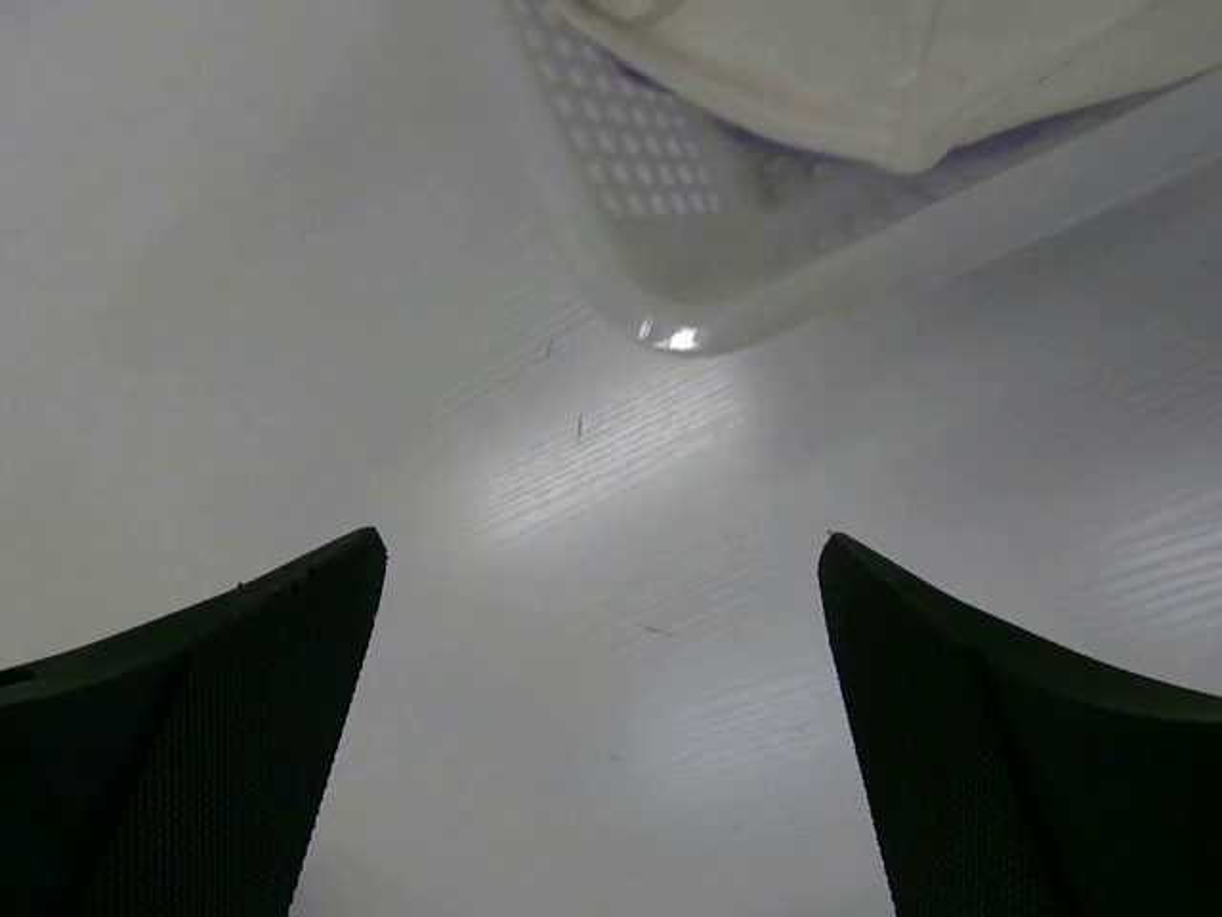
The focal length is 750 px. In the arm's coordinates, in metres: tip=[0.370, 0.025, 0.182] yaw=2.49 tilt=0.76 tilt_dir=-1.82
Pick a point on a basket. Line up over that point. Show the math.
Basket: pixel (659, 191)
Going straight down, the gripper lands at: (761, 427)
Gap right in the picture ≈ -0.022 m
Gap up in the picture ≈ 0.083 m
Picture right, in the arm's axes = (cos(yaw), sin(yaw)) = (cos(2.49), sin(2.49)) = (-0.795, 0.606)
Picture up, in the arm's axes = (-sin(yaw), cos(yaw)) = (-0.606, -0.795)
Move = gap right × picture right + gap up × picture up = -0.022 × (-0.795, 0.606) + 0.083 × (-0.606, -0.795) = (-0.033, -0.079) m
New position = tip + move = (0.370, 0.025) + (-0.033, -0.079) = (0.337, -0.054) m
Distance to move = √((-0.033)² + (-0.079)²) = 0.086 m
Lined up to begin with (within 0.02 m)? 0.086 ≥ 0.02, so no
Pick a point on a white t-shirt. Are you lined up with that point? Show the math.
White t-shirt: pixel (860, 67)
Going straight down, the gripper lands at: (761, 427)
Gap right in the picture ≈ 0.038 m
Gap up in the picture ≈ 0.111 m
Picture right, in the arm's axes = (cos(yaw), sin(yaw)) = (cos(2.49), sin(2.49)) = (-0.795, 0.606)
Picture up, in the arm's axes = (-sin(yaw), cos(yaw)) = (-0.606, -0.795)
Move = gap right × picture right + gap up × picture up = 0.038 × (-0.795, 0.606) + 0.111 × (-0.606, -0.795) = (-0.097, -0.065) m
New position = tip + move = (0.370, 0.025) + (-0.097, -0.065) = (0.273, -0.040) m
Distance to move = √((-0.097)² + (-0.065)²) = 0.117 m
Lined up (within 0.02 m)? 0.117 ≥ 0.02, so no
